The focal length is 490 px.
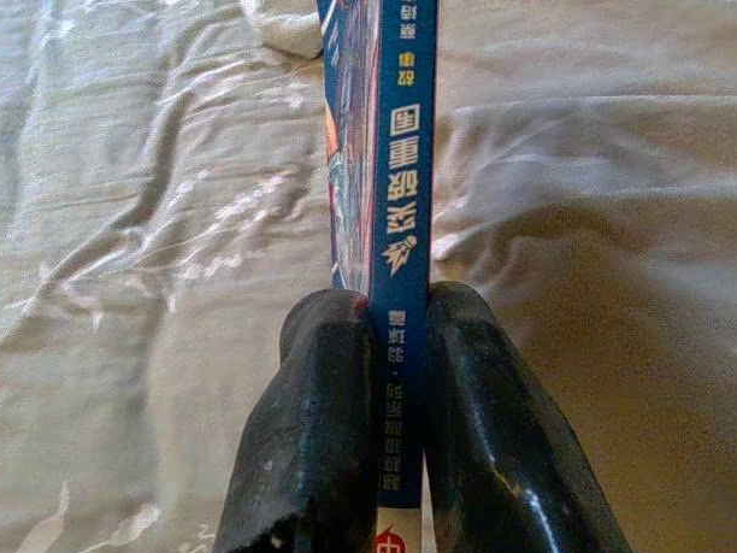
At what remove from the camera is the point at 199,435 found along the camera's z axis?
1.024 ft

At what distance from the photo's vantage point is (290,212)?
0.40m

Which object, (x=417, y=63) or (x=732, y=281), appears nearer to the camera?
(x=417, y=63)

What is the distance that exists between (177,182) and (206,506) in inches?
10.55

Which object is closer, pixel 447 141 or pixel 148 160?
pixel 447 141

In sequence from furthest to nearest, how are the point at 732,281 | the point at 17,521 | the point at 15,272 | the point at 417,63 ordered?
the point at 15,272 → the point at 17,521 → the point at 732,281 → the point at 417,63

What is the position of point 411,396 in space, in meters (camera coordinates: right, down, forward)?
(0.007, 0.021, 0.083)

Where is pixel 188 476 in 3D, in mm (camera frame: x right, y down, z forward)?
(-113, 125, 301)

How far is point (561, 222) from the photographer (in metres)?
0.26

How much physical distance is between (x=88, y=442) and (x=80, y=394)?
0.04 metres

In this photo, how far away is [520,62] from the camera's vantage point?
1.029ft

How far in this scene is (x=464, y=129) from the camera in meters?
0.30

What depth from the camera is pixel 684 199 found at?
24.9 centimetres

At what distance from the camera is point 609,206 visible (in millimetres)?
254

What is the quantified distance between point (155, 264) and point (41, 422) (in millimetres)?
133

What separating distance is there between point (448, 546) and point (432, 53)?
7.7cm

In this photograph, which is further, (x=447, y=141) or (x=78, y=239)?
(x=78, y=239)

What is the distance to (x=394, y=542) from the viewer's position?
0.09m

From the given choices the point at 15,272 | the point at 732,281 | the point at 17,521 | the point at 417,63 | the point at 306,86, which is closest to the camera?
the point at 417,63

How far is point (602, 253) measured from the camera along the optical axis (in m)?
0.25

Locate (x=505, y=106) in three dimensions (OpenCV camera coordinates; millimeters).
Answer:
(83, -103, 294)

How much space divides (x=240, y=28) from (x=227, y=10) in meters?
0.04

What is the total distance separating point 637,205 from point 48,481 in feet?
1.27
